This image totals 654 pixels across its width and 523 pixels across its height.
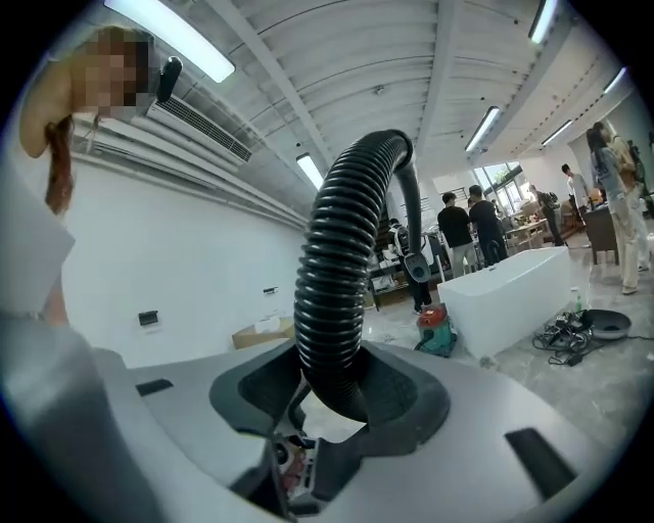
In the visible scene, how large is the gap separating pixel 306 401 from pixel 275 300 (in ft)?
5.88

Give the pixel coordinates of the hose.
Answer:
[332,254]

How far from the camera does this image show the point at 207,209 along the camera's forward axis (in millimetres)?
1795

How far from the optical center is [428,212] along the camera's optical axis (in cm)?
731.5

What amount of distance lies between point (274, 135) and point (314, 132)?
514 mm

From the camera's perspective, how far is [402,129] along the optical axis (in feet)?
6.13

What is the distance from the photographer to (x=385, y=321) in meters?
2.44

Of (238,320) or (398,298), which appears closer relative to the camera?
(238,320)

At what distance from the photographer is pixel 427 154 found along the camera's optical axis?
2.57m

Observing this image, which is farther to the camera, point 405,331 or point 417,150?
point 417,150

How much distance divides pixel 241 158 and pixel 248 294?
182.7 cm

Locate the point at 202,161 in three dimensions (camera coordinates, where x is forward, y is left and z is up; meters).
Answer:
(1.241, 1.411, 1.134)

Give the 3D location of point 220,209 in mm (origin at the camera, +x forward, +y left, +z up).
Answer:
(2005, 1676, 825)

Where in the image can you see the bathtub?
(512, 286)

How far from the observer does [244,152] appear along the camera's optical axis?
1490 mm

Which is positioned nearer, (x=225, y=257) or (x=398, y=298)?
(x=225, y=257)

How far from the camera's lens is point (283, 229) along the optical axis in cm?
362.6

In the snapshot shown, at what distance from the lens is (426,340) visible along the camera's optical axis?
1.11 meters

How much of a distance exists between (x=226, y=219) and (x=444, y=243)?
4726 mm
